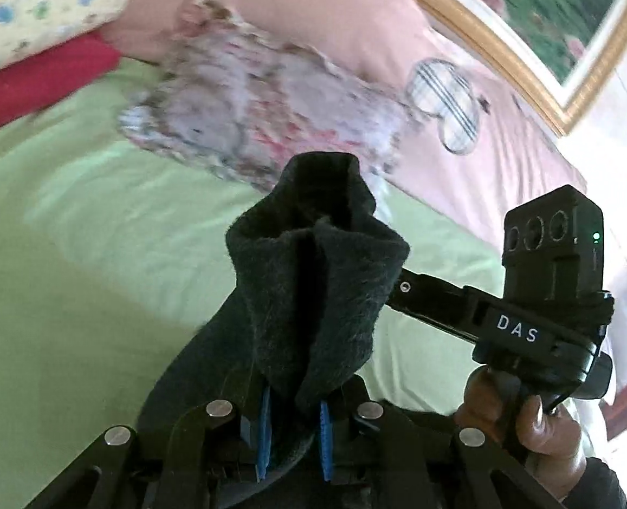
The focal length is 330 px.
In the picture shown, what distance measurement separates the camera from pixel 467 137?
0.62 metres

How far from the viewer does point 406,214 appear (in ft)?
2.09

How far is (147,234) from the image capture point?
31.5 centimetres

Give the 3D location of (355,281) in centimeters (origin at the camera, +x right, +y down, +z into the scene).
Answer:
(1.1, 0.7, 8.6)

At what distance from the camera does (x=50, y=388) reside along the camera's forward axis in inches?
6.68

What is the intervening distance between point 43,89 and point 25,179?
0.18 m

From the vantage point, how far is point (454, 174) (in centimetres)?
65.3

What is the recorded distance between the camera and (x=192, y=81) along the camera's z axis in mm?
433

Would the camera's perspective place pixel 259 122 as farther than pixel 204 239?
Yes

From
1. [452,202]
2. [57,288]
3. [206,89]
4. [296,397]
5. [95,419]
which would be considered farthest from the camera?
[452,202]

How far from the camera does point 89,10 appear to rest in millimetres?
334

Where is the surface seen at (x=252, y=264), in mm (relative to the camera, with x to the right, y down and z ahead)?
(-16, 3, 87)

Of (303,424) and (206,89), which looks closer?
(303,424)

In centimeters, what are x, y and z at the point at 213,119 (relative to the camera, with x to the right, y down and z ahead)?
(-14.1, -19.3, 43.5)

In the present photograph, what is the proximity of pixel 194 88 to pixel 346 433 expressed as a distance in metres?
0.49

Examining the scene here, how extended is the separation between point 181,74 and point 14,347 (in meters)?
0.45

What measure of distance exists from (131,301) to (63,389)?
0.10 meters

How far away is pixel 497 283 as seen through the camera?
695 mm

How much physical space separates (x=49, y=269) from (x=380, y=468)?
293 millimetres

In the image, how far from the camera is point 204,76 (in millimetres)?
430

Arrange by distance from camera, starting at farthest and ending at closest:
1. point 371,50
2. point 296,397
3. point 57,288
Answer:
point 371,50, point 57,288, point 296,397

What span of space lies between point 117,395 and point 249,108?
40.4 centimetres

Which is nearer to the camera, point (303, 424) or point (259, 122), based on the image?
point (303, 424)
